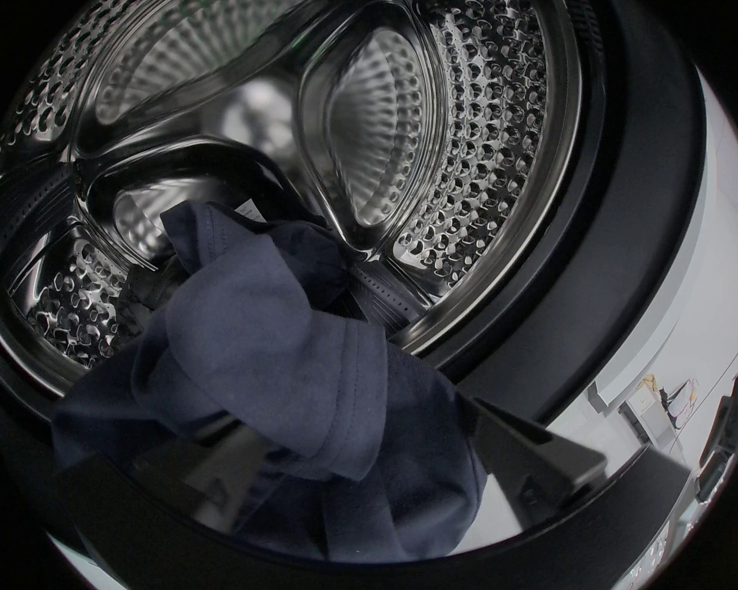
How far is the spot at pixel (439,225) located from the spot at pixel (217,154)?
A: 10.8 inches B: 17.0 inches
A
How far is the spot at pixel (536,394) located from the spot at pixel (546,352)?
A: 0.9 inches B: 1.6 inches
A
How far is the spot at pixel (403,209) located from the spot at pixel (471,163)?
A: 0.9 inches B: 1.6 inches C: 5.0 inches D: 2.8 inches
C
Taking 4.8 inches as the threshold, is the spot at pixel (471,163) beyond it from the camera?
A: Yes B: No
A
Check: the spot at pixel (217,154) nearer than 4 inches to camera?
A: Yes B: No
B
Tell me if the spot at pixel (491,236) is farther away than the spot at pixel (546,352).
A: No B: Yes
B
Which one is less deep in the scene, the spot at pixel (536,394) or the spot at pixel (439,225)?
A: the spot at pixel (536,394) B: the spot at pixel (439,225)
A
